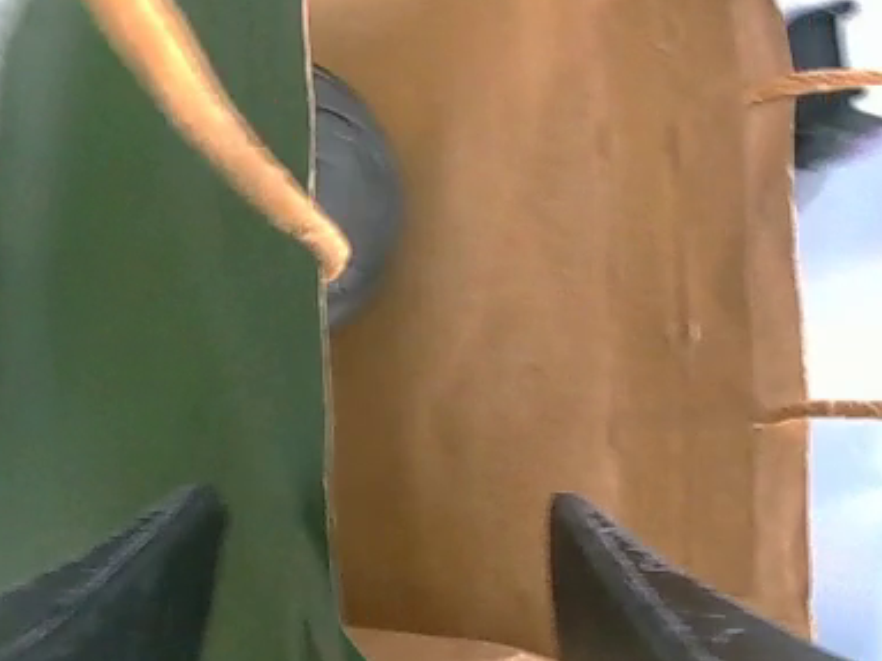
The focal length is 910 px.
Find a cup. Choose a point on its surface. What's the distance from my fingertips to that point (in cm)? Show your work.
Where the fingertips would meet: pixel (382, 511), depth ≈ 14.9 cm
Cup: pixel (353, 192), depth ≈ 28.2 cm
Forward = object depth - fingertip depth = 28.2 - 14.9 = 13.3 cm
Right of the fingertips ≈ -1.4 cm
Down from the fingertips ≈ -8.4 cm
Total distance = √(forward² + right² + down²) = √(13.3² + (-1.4)² + (-8.4)²) = 15.8 cm
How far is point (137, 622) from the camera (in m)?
0.10
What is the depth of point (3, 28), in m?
0.36
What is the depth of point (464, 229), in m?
0.28
